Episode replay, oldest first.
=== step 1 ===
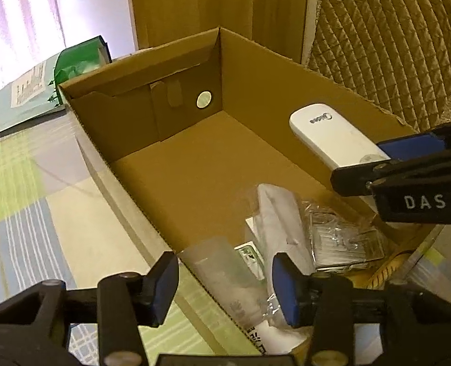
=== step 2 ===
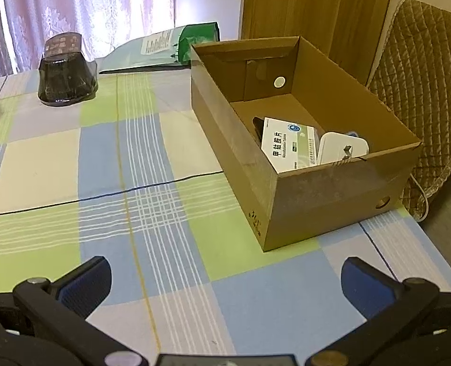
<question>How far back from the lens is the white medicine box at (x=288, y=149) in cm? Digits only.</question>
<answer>42.9</answer>
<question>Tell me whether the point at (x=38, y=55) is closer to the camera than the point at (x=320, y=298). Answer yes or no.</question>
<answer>no</answer>
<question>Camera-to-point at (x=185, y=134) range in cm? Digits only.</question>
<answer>58.5</answer>
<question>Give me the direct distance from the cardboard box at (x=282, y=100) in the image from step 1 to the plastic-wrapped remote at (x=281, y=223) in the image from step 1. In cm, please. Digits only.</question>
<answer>15.6</answer>
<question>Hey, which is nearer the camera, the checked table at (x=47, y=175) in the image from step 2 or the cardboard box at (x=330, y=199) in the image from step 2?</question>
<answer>cardboard box</answer>
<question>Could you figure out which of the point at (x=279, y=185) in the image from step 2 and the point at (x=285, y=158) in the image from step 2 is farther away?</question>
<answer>point at (x=285, y=158) in the image from step 2</answer>
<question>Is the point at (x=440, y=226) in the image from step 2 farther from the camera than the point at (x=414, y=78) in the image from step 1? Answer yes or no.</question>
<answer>yes</answer>
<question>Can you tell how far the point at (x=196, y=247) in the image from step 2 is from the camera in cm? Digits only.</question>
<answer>42.9</answer>
